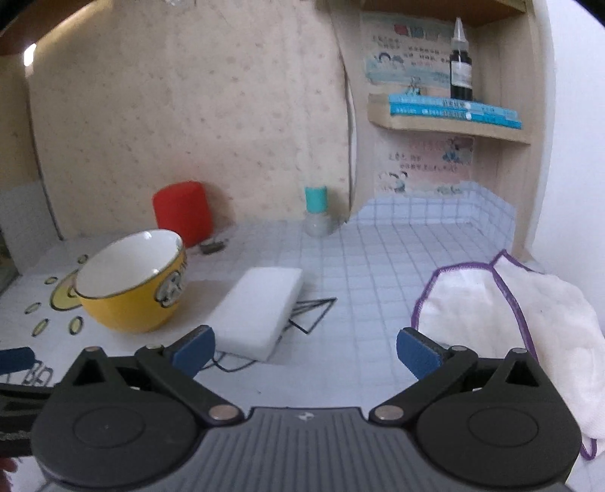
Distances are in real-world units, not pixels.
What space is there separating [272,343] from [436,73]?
34.3cm

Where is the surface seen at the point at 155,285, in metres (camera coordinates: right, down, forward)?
(-0.106, 0.018, 0.181)

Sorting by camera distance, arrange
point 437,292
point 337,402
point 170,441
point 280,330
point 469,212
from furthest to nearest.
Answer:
point 469,212, point 437,292, point 280,330, point 337,402, point 170,441

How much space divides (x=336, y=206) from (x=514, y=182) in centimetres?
23.7

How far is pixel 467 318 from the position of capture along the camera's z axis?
0.191 meters

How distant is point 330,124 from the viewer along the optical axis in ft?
1.045

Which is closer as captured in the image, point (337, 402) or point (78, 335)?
point (337, 402)

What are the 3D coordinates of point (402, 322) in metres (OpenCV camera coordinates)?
(0.080, 0.049, 0.208)

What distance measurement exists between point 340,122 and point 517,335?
0.300m

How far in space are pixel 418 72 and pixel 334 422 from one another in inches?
13.90

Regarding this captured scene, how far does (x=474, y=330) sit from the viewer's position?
0.583ft

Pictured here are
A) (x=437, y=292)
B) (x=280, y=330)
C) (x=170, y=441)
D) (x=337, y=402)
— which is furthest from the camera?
(x=437, y=292)

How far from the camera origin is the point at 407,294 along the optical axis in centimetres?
23.7

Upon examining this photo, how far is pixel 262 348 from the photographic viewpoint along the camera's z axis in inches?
7.11

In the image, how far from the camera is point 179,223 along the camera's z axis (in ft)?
1.090

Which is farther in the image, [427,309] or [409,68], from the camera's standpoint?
[409,68]

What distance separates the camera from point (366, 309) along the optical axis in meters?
0.226

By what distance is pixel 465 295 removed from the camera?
215 mm

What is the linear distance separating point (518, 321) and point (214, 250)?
32.9 centimetres

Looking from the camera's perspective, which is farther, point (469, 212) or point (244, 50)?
point (469, 212)

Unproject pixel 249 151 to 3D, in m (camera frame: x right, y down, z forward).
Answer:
(-0.070, -0.146, 0.346)

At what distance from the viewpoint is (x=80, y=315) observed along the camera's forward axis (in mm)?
236

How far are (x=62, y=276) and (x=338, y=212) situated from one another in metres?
0.438
